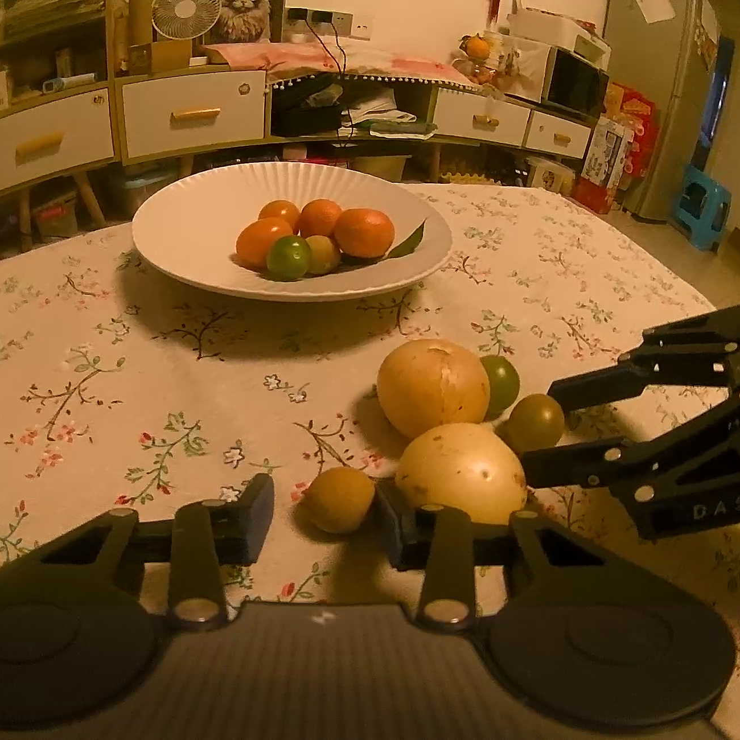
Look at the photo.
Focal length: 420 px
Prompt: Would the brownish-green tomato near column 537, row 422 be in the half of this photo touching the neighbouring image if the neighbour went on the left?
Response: no

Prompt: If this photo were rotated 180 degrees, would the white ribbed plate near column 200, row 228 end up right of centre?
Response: yes

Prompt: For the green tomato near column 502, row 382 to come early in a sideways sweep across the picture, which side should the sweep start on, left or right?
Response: right

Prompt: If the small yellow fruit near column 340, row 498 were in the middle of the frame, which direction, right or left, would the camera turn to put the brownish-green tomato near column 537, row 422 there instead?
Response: right

